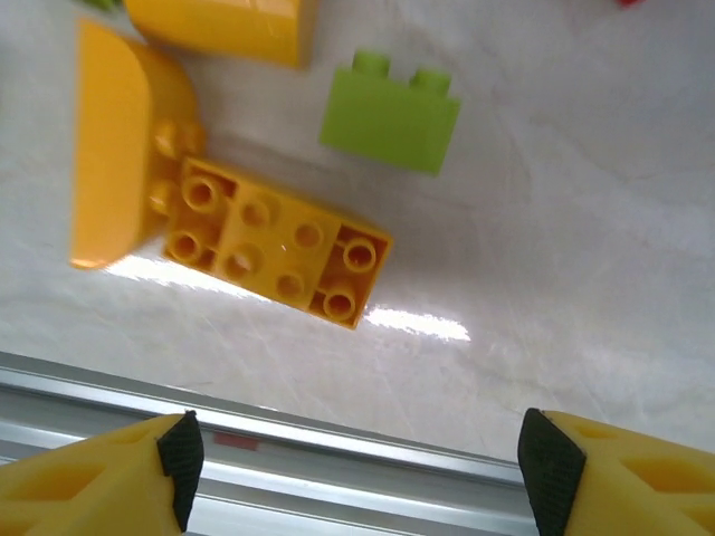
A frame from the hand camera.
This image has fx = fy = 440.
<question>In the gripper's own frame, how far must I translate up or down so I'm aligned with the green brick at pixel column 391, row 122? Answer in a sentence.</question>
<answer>The up/down offset of the green brick at pixel column 391, row 122 from the tool axis, in the gripper's frame, is 5.7cm up.</answer>
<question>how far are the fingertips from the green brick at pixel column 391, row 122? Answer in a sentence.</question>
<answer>The distance from the fingertips to the green brick at pixel column 391, row 122 is 7.3cm.</answer>
